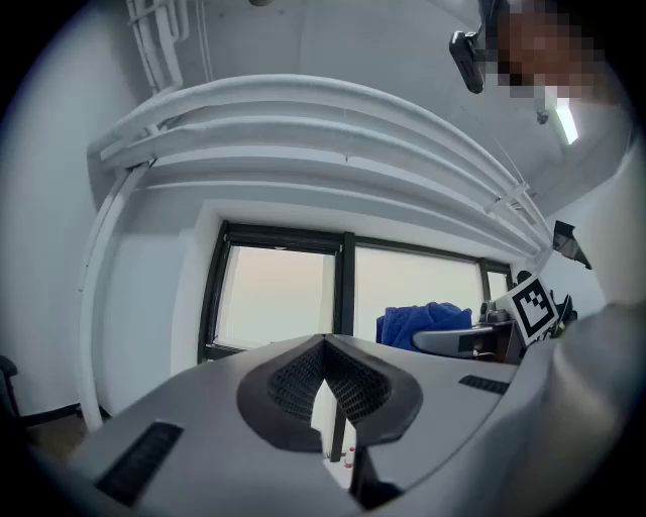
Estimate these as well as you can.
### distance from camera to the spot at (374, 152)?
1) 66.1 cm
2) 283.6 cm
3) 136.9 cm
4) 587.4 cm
1

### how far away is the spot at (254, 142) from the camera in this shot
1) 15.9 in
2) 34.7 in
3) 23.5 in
3

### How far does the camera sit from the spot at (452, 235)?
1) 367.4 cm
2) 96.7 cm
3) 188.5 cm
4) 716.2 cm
2

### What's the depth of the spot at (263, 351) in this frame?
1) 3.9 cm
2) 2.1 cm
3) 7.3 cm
3

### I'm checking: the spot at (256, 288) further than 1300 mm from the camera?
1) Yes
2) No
2

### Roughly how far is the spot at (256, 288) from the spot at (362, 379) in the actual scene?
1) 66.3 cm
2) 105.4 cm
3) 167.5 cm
2

